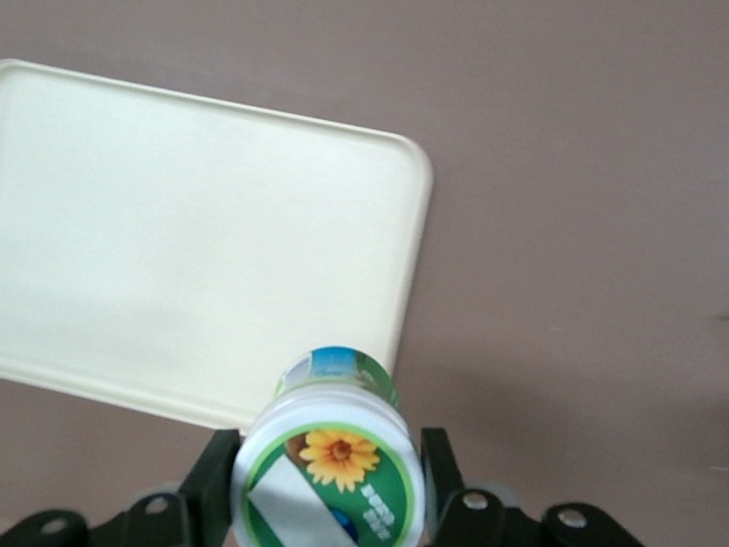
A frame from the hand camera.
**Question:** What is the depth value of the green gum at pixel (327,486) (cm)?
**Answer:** 14.1cm.

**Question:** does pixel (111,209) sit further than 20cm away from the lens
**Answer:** yes

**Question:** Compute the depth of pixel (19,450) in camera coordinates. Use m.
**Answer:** Around 0.475m.

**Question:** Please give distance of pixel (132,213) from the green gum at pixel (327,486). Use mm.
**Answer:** I'd say 371mm.

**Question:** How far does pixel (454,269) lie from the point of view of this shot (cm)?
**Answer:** Looks like 42.8cm.

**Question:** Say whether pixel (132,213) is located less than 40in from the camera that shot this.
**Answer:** yes

